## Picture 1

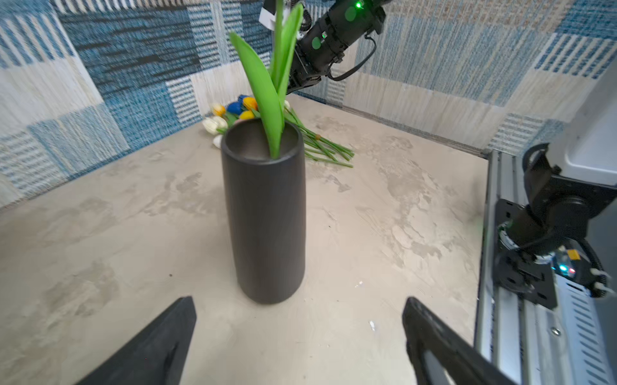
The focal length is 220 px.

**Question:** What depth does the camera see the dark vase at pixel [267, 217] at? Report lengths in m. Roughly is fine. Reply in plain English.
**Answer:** In camera coordinates, the dark vase at pixel [267, 217] has a depth of 0.19 m.

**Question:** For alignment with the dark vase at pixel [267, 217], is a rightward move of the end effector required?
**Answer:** nope

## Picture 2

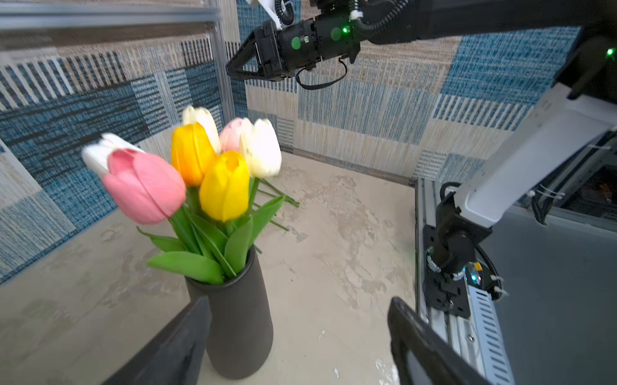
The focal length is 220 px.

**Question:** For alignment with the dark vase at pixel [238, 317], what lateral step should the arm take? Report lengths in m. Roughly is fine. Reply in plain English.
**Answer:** In the left-right direction, the dark vase at pixel [238, 317] is displaced from the claw by 0.06 m to the left.

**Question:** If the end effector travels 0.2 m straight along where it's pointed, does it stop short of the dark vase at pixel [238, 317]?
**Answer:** nope

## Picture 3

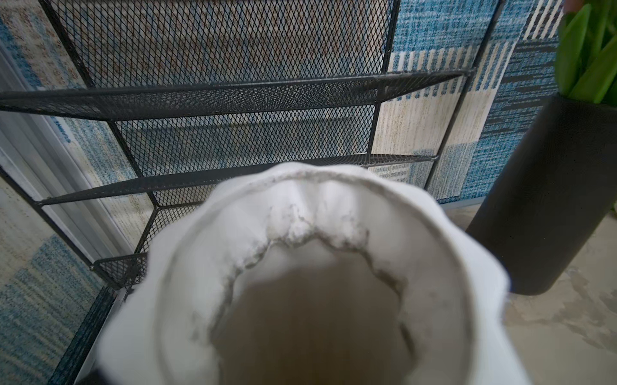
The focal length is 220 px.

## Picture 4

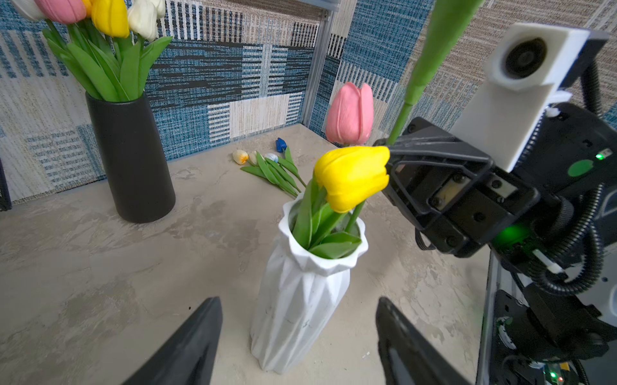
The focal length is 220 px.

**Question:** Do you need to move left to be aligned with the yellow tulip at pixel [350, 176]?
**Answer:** nope

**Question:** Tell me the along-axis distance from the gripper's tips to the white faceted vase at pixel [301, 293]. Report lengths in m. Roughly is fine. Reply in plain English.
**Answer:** The along-axis distance from the fingertips to the white faceted vase at pixel [301, 293] works out to 0.05 m.

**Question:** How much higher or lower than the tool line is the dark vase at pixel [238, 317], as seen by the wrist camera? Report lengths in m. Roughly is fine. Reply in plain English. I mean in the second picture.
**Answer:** The TCP, moving up or down in the tool frame to center on the dark vase at pixel [238, 317], needs to go 0.13 m down.

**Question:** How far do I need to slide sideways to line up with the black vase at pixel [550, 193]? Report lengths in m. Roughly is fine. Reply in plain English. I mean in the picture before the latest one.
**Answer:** The arm's lateral step to align the jaws with the black vase at pixel [550, 193] is 0.25 m to the right.

